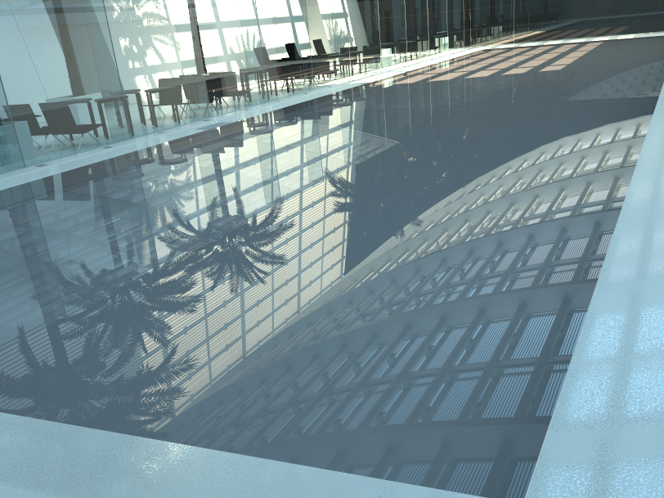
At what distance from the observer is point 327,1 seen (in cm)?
2299

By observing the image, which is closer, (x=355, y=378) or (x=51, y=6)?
(x=355, y=378)

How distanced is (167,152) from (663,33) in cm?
2835

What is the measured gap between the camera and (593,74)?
19082 mm

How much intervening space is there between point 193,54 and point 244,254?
37.9 ft

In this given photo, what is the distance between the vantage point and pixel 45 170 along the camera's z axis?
40.1 ft

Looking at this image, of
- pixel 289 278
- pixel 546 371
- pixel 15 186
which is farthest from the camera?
pixel 15 186

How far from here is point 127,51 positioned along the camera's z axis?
14940mm

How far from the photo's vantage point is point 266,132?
46.9 ft

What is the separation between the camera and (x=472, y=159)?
9.66 metres

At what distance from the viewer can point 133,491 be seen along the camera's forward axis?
2987 mm

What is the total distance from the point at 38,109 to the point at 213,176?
14.5 ft

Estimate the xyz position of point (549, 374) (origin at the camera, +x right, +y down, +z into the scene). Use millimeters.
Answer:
(1154, 661, 3700)

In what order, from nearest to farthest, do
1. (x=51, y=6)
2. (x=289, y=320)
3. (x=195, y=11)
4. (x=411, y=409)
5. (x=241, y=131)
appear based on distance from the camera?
(x=411, y=409), (x=289, y=320), (x=51, y=6), (x=241, y=131), (x=195, y=11)

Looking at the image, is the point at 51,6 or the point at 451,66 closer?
the point at 51,6

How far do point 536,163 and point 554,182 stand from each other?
1.17 m

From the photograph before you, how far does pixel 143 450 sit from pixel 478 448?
1589 mm

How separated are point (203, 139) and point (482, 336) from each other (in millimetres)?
10879

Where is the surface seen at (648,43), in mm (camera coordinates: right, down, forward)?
(12082, -7721, 28677)

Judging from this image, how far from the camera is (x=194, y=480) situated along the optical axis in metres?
3.04

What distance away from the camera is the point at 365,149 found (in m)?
11.3

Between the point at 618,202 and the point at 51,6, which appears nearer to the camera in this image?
the point at 618,202

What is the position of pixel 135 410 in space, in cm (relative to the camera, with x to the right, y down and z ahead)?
(-106, 86, 377)
